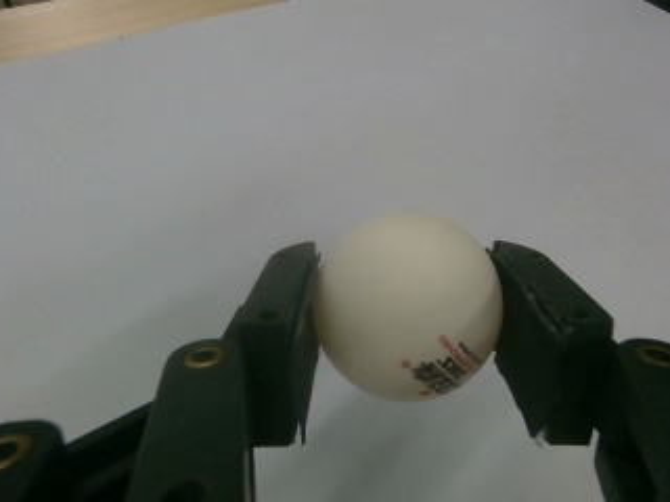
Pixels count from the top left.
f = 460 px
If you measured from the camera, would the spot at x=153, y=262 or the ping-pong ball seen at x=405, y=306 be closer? the ping-pong ball seen at x=405, y=306
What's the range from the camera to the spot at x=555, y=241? 8.0 inches
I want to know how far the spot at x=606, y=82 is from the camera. 11.4 inches
